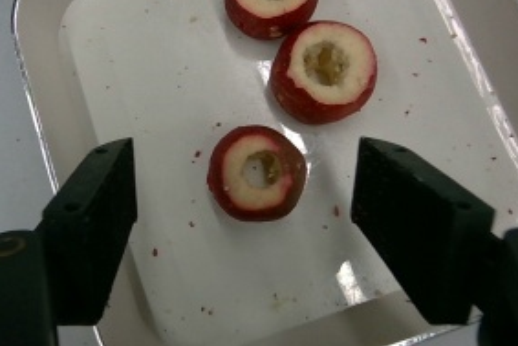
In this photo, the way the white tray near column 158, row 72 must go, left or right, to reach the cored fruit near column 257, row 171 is right.
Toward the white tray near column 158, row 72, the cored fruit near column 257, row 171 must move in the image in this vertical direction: up.
